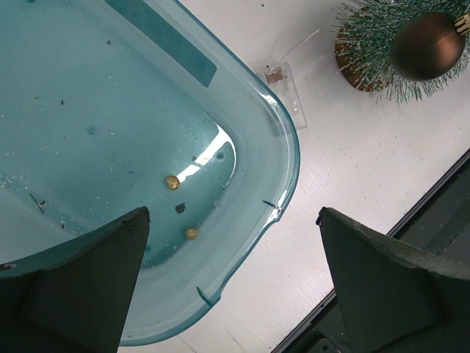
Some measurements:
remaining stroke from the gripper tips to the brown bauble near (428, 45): 11.7 centimeters
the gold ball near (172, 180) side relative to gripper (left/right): left
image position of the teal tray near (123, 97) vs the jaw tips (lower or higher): higher
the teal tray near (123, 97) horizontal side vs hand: left
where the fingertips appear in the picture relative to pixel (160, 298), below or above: above
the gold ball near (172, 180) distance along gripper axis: 11.3 centimeters
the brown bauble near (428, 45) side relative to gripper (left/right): right
